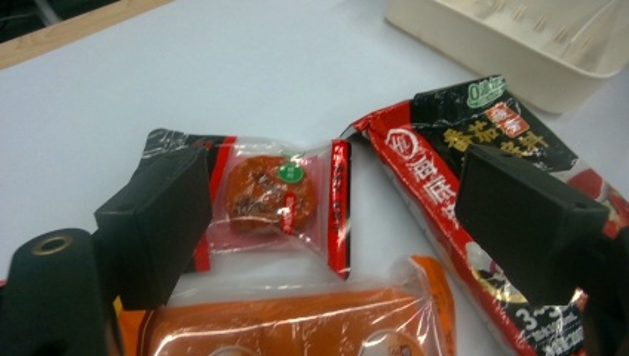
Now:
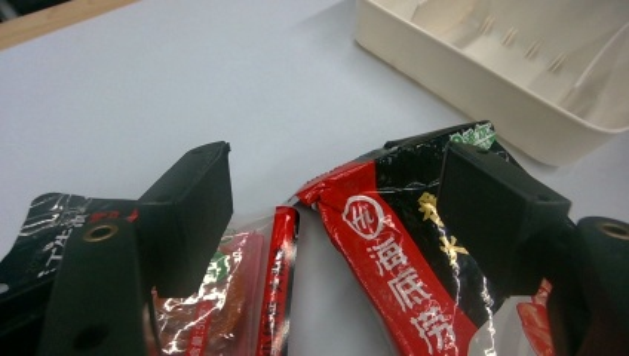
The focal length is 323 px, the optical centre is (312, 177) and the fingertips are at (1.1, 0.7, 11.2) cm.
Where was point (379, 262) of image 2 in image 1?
[415, 174]
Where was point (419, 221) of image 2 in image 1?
[445, 148]
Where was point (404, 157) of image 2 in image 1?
[431, 102]
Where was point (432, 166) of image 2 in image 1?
[455, 109]
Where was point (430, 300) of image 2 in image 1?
[455, 196]
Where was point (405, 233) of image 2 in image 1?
[435, 153]
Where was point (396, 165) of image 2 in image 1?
[426, 107]
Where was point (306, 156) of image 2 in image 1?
[351, 105]
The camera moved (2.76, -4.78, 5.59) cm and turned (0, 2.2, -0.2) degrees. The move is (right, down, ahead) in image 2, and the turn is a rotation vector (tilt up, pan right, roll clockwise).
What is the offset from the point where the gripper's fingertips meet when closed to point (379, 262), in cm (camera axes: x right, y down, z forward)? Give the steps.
Match in image 1: (415, 174)
Lens distortion: small
With the camera's turn undone = (415, 174) rotated by (0, -2.2, 0.2) degrees = (402, 174)
Parallax in y = 174 - 262 = -88 px
Pixels from centre = 174 - 177 = -3 px
Depth = (focal length · move down - pixels from centre · move ahead) / parallax = (323 · (-4.78) - (-3) · 5.59) / (-88) = (-1543.94 - (-16.77)) / (-88) = -1527.17 / (-88) = 17.4 cm
Right of the camera = (x - centre x) · depth / focal length = (379 - 312) · 17.4 / 323 = 3.6 cm
Down from the camera = (y - centre y) · depth / focal length = (262 - 177) · 17.4 / 323 = 4.6 cm
Offset = (right, down, depth) - fingertips = (3.6, 4.6, 17.4) - (1.1, 0.7, 11.2) = (2.5, 3.9, 6.2) cm
Between the fingers? no
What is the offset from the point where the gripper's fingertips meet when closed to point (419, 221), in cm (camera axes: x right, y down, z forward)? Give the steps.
Match in image 1: (445, 148)
Lens distortion: small
With the camera's turn undone = (445, 148) rotated by (0, -2.2, 0.2) degrees = (431, 149)
Parallax in y = 149 - 221 = -72 px
Pixels from centre = 149 - 177 = -28 px
Depth = (focal length · move down - pixels from centre · move ahead) / parallax = (323 · (-4.78) - (-28) · 5.59) / (-72) = (-1543.94 - (-156.52)) / (-72) = -1387.42 / (-72) = 19.3 cm
Right of the camera = (x - centre x) · depth / focal length = (419 - 312) · 19.3 / 323 = 6.4 cm
Down from the camera = (y - centre y) · depth / focal length = (221 - 177) · 19.3 / 323 = 2.6 cm
Offset = (right, down, depth) - fingertips = (6.4, 2.6, 19.3) - (1.1, 0.7, 11.2) = (5.3, 1.9, 8.1) cm
Between the fingers? no
